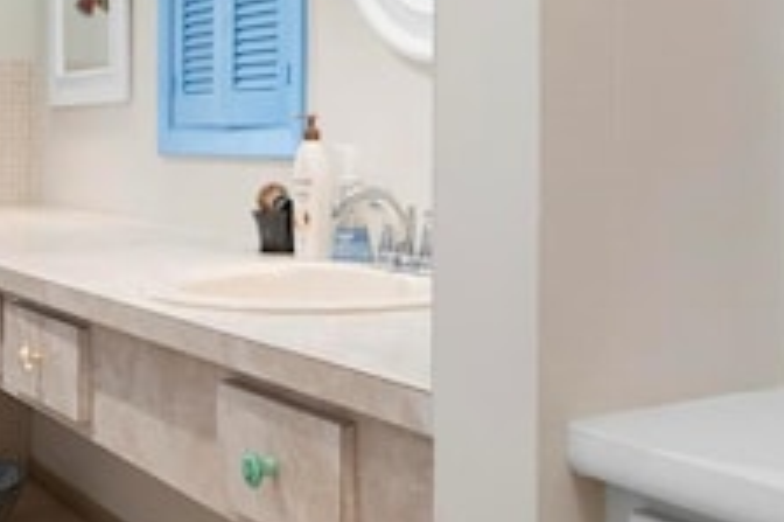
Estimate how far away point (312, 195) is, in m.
2.121
